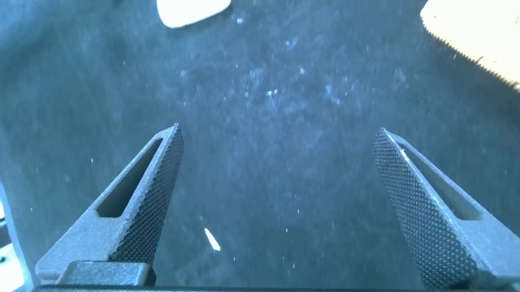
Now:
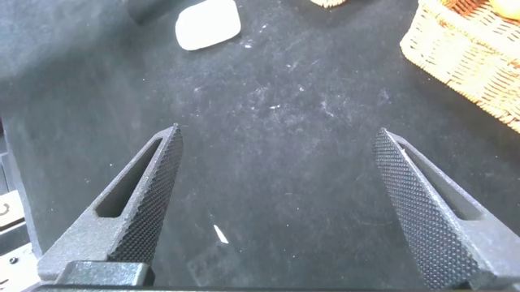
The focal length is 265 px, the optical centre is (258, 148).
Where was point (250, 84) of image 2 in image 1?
[243, 66]
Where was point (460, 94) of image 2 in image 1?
[493, 75]
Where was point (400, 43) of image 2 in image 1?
[421, 12]
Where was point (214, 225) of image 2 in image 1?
[205, 229]
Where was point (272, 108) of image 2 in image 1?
[268, 94]
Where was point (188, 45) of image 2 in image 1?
[171, 21]
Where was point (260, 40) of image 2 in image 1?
[254, 13]
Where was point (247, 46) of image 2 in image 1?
[239, 21]
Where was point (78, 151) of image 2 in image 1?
[56, 145]
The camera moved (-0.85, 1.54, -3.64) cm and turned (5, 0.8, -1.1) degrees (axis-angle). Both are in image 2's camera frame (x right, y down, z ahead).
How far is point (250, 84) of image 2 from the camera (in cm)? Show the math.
Same point in image 1: (243, 66)
Lens distortion: small
Corrected for the turn = (243, 66) rotated by (-5, -0.8, 1.1) degrees = (241, 90)
Shift in x = 241 - 250 = -9 px, too small to triangulate
Estimated depth ≈ 32.1 cm
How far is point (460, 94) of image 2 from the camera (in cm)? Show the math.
Same point in image 1: (493, 75)
Lens distortion: small
Corrected for the turn = (493, 75) rotated by (-5, -0.8, 1.1) degrees = (483, 104)
Shift in x = 483 - 460 = 23 px
Pixels from centre = 483 - 258 = 225 px
Depth = (focal length × move right - pixels from centre × move ahead) / shift = (265 × (-0.85) - 225 × (-3.64)) / 23 = (-225.25 - (-819)) / 23 = 593.75 / 23 = 25.8 cm
